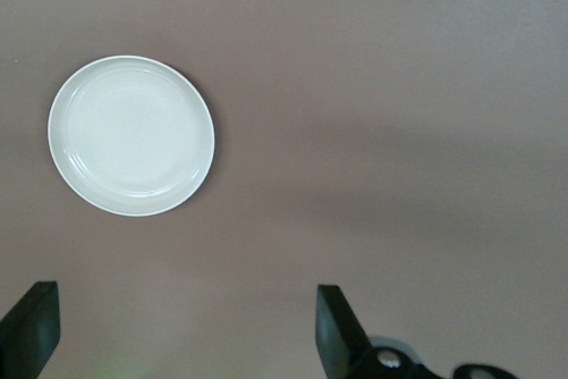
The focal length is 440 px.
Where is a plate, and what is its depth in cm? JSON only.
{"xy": [130, 126], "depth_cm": 53.5}
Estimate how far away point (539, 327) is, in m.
0.595
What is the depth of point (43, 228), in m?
0.587
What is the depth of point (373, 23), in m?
0.496
